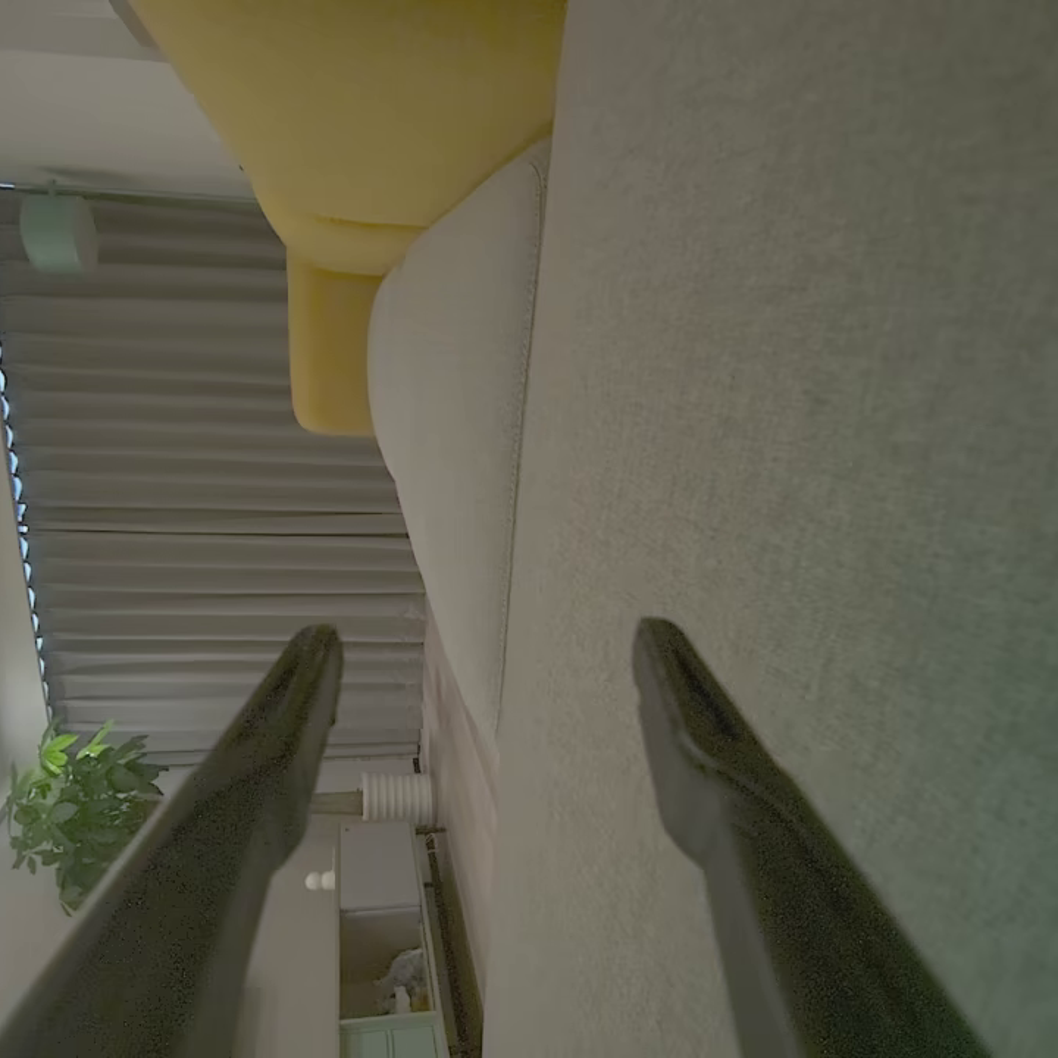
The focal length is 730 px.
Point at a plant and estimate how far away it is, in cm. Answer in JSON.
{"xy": [84, 803], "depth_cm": 318.2}
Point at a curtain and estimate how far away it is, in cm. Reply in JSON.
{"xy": [210, 485], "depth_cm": 360.5}
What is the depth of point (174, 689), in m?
3.931
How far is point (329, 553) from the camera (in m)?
3.811
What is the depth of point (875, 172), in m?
0.131
